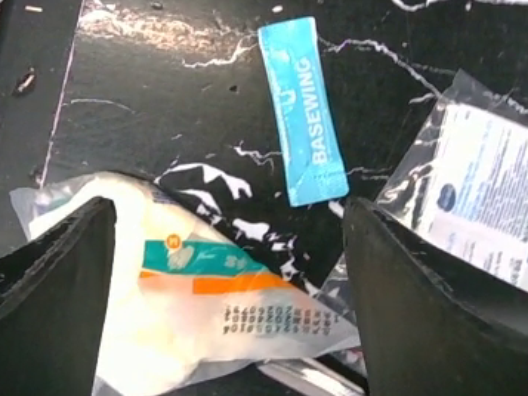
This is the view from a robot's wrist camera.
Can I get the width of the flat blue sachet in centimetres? Close to 2.2 cm.
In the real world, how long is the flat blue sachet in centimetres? That's around 7.7 cm.
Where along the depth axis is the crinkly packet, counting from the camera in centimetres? Close to 22.2 cm.
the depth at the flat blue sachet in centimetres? It's about 24.0 cm away.
